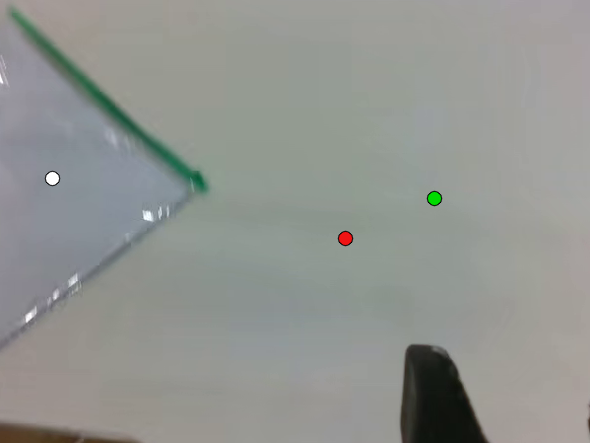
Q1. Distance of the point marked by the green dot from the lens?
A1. 55.5 cm

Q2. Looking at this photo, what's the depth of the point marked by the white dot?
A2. 58.6 cm

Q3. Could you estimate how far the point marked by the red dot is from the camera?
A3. 53.9 cm

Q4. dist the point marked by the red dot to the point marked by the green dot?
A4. 9.2 cm

